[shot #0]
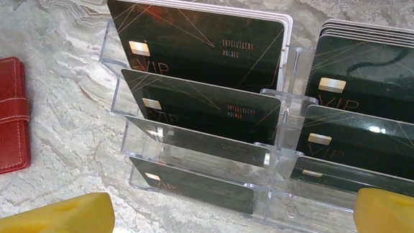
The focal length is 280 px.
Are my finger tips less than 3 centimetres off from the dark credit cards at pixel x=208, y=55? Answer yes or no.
No
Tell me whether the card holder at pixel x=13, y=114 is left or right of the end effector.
Left
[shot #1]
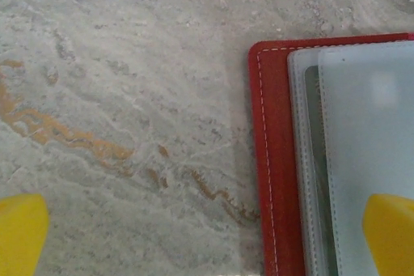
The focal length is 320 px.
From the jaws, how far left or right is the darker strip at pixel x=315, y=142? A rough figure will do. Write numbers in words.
Four centimetres to the right
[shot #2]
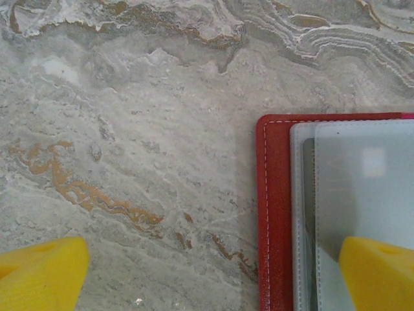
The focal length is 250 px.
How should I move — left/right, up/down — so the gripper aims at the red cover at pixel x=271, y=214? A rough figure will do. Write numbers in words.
Two centimetres to the right, then one centimetre up
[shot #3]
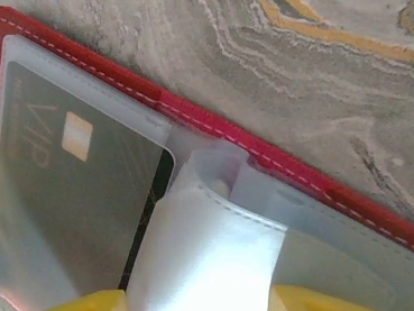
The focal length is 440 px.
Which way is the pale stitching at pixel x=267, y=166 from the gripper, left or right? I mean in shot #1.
Right
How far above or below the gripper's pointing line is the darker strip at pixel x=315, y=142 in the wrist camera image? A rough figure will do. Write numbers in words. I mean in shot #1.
One centimetre up
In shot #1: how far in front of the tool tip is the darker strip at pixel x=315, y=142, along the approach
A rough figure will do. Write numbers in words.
Two centimetres
